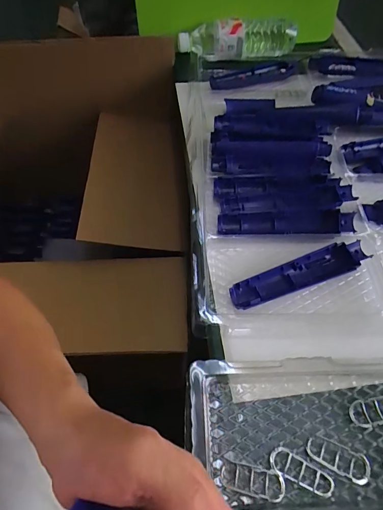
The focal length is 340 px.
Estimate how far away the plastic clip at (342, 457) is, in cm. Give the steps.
Edge pixels: (306, 443), (370, 475)
Real span ≈ 6.1 cm
Span in pixels = √((370 − 306)² + (475 − 443)²) = 72 px
Distance = focal length × real span ÷ span in pixels = 340 × 6.1 ÷ 72 = 28.8 cm
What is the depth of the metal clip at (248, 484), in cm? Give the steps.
Edge pixels: (220, 474), (285, 489)
Real span ≈ 5.6 cm
Span in pixels = √((285 − 220)² + (489 − 474)²) = 67 px
Distance = focal length × real span ÷ span in pixels = 340 × 5.6 ÷ 67 = 28.4 cm
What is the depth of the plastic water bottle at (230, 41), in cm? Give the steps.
Edge pixels: (177, 41), (296, 38)
Real span ≈ 23.9 cm
Span in pixels = √((296 − 177)² + (41 − 38)²) = 119 px
Distance = focal length × real span ÷ span in pixels = 340 × 23.9 ÷ 119 = 68.3 cm
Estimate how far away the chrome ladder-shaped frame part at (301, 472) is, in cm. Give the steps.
Edge pixels: (270, 454), (332, 493)
Real span ≈ 6.2 cm
Span in pixels = √((332 − 270)² + (493 − 454)²) = 73 px
Distance = focal length × real span ÷ span in pixels = 340 × 6.2 ÷ 73 = 28.9 cm
